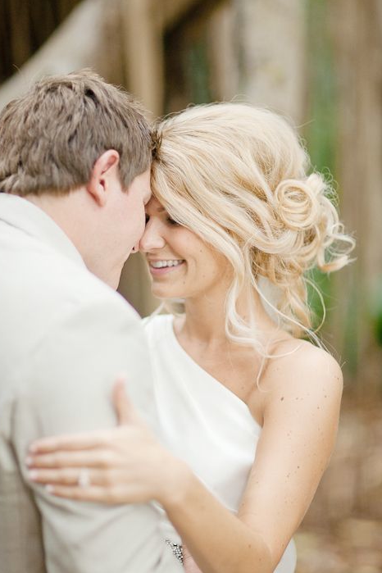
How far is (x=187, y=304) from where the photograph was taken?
2332mm

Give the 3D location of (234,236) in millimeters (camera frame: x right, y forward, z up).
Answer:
(122, 2119, 142)

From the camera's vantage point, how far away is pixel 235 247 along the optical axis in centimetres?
211

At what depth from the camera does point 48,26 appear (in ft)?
13.5

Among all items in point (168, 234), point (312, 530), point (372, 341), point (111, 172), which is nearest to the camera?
point (111, 172)

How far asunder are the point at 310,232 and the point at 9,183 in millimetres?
1064

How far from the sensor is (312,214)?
217cm

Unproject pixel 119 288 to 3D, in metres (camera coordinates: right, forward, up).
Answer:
(-0.44, 4.56, -0.01)

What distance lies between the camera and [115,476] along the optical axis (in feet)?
3.89

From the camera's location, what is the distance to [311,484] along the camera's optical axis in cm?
179

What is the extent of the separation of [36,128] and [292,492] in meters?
0.99

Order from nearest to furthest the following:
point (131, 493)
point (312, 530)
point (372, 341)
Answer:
point (131, 493) < point (312, 530) < point (372, 341)

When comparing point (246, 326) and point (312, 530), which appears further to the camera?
point (312, 530)

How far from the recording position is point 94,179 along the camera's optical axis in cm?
149

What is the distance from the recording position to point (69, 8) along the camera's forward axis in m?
4.07

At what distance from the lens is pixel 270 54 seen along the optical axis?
12.1ft

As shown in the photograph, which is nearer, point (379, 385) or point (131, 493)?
point (131, 493)

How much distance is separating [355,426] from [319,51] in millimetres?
3422

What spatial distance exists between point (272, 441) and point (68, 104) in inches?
35.9

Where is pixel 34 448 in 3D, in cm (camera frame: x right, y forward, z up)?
(-25, 118, -26)

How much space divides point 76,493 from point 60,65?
2864mm

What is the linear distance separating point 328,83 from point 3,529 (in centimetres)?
700

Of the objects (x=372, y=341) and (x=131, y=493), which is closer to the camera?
(x=131, y=493)
